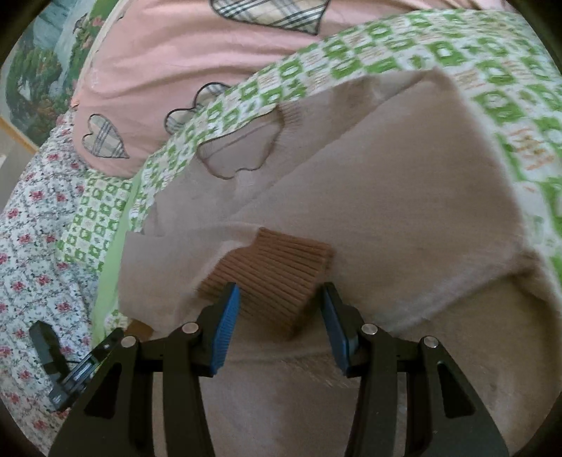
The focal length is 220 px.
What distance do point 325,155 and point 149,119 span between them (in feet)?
1.578

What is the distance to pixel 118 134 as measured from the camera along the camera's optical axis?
1.438 feet

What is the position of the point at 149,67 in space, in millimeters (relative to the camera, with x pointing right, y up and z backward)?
(-265, 336, -285)

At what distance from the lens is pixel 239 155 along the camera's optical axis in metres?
0.258

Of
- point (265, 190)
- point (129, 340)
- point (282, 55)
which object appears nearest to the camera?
point (129, 340)

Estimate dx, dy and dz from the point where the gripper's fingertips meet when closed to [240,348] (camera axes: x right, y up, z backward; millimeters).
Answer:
(-28, -45, -8)

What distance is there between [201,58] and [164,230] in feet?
1.076

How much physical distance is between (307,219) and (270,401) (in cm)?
13.0

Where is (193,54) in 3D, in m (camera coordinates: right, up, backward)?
(-0.164, 0.339, -0.284)

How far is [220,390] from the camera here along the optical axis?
0.442ft

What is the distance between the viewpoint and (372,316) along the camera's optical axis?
94 millimetres

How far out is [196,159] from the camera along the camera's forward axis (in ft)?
0.977

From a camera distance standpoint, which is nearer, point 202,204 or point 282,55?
point 202,204

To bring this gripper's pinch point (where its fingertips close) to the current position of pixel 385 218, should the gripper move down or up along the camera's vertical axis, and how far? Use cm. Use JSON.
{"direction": "up", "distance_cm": 4.5}

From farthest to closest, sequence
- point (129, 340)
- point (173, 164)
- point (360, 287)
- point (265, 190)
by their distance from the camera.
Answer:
point (173, 164)
point (265, 190)
point (360, 287)
point (129, 340)

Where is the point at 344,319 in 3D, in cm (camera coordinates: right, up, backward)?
(2.7, -3.6, -8.3)

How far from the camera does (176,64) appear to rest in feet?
0.962

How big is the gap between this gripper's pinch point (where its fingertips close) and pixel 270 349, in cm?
3.9

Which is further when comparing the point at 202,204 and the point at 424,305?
the point at 202,204

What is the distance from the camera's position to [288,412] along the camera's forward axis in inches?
4.01

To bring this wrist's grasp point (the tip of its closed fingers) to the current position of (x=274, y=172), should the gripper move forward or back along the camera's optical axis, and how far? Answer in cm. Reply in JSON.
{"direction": "forward", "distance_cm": 8.3}

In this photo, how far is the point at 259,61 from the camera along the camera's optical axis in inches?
12.14

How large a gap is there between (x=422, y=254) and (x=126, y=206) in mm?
748

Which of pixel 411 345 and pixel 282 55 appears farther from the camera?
pixel 282 55

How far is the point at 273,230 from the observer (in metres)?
0.167

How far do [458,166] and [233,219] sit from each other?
187mm

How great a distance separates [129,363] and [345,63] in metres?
0.323
